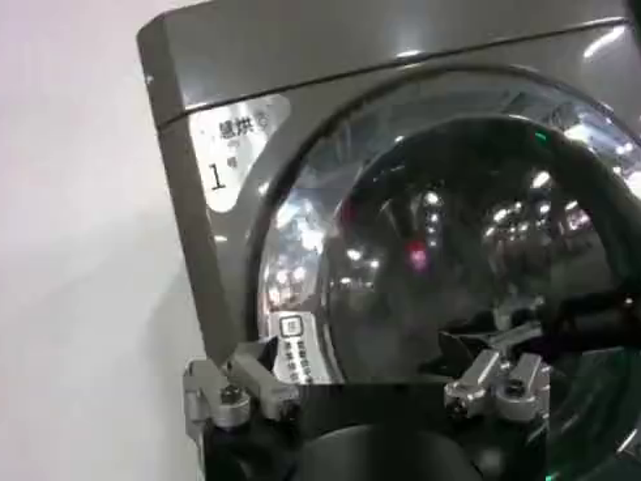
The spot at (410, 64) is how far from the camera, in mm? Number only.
510

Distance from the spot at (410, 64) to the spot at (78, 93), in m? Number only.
1.066

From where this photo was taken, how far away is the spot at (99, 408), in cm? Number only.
110.9

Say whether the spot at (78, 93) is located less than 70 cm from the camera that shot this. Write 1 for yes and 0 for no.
0

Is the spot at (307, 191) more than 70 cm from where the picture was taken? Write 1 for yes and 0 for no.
0

